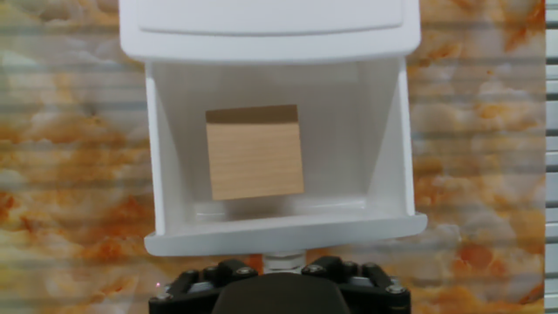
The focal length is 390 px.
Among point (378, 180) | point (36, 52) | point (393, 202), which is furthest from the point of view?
point (36, 52)

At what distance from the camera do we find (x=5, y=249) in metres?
0.40

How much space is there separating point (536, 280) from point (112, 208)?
1.532 ft

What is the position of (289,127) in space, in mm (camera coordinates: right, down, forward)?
(4, -23, 258)

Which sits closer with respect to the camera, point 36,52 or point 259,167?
point 259,167

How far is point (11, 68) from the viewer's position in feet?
1.33

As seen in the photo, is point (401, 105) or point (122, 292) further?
point (122, 292)

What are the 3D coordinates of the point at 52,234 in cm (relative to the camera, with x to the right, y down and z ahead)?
(-23.6, 7.3, 40.6)

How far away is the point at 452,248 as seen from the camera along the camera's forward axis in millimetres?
432

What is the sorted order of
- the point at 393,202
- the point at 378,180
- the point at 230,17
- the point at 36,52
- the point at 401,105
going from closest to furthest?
the point at 230,17 < the point at 401,105 < the point at 393,202 < the point at 378,180 < the point at 36,52

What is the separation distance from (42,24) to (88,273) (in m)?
0.26

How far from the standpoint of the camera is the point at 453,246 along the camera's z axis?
1.417 feet

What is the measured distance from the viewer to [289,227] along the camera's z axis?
0.25 meters

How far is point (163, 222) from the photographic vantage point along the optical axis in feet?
0.79

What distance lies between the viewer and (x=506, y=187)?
0.44 m

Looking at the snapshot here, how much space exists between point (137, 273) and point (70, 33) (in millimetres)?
257

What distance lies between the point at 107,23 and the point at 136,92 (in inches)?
3.07

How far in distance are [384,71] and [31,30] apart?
14.33 inches

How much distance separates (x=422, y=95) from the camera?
0.43 metres

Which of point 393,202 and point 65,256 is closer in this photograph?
point 393,202

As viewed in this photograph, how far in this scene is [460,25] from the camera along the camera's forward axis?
1.423 ft

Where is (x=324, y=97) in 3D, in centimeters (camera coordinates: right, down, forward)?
(3.5, -5.4, 32.3)

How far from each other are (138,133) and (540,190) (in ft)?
1.45
